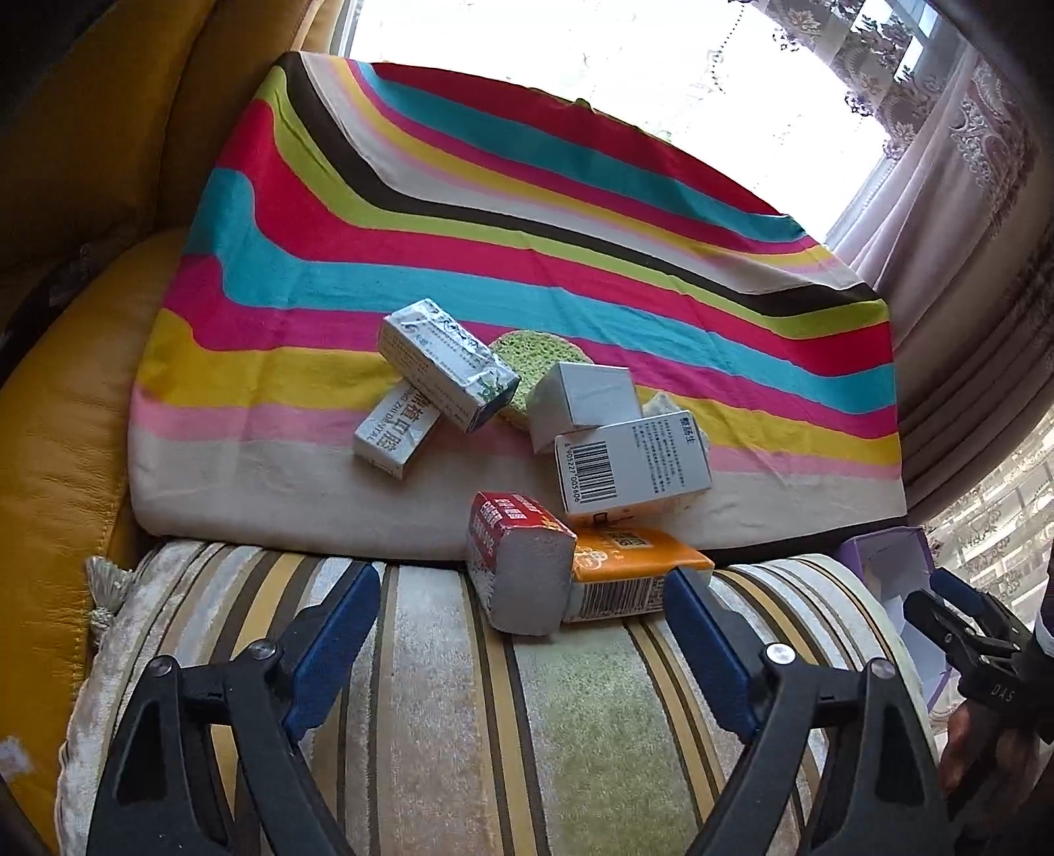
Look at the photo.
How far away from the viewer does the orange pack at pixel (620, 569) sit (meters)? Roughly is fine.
approx. 0.15 m
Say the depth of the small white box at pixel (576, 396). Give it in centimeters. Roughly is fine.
approx. 18 cm
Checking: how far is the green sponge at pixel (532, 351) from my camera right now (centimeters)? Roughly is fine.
approx. 25 cm
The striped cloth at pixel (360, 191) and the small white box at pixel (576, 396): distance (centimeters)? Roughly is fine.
approx. 32 cm
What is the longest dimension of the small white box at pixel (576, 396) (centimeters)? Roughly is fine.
approx. 6 cm
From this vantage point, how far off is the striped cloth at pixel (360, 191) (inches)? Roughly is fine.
approx. 12 in
